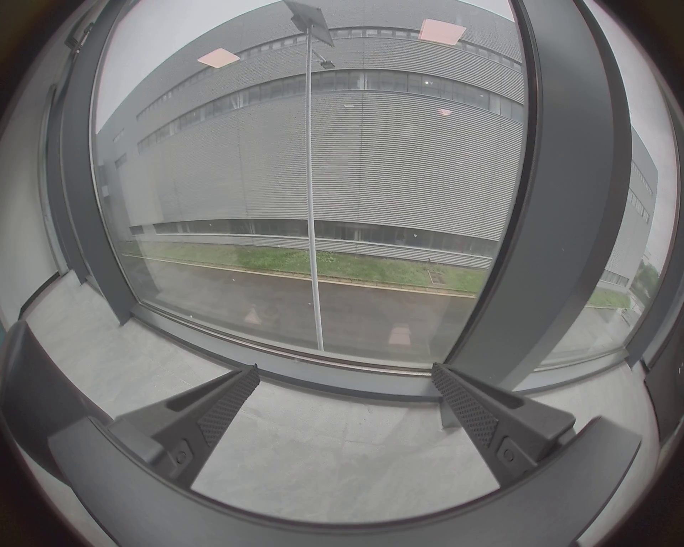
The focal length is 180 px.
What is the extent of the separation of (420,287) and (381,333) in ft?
0.513

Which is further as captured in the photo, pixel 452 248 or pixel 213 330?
pixel 213 330

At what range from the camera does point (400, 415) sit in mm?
416

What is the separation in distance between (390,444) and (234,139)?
0.754 metres

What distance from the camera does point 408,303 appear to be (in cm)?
39.0

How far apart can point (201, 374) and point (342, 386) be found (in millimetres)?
469

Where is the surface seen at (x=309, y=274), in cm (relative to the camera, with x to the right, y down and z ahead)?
(-6.7, -0.2, 40.1)

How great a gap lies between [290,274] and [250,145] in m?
0.275

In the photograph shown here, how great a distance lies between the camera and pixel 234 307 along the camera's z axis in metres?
0.510

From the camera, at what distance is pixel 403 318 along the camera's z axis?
41.2 centimetres

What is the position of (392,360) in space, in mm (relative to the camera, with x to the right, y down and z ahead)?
(147, 240, 489)

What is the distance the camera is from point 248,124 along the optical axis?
0.258m

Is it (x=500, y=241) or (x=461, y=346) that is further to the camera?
(x=461, y=346)

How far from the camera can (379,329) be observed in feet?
1.450

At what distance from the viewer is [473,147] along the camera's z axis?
217 millimetres

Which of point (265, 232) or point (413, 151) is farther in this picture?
point (265, 232)

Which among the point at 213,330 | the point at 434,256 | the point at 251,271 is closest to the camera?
the point at 434,256

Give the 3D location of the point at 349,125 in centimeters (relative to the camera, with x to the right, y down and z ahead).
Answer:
(1.4, -23.5, 24.2)

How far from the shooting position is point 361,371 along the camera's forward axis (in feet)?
1.620

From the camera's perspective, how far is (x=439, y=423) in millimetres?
381

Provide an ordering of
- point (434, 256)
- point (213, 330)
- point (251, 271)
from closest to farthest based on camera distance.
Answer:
point (434, 256) < point (251, 271) < point (213, 330)

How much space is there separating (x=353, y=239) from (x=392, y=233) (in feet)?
0.237

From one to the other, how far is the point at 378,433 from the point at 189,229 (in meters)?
0.719
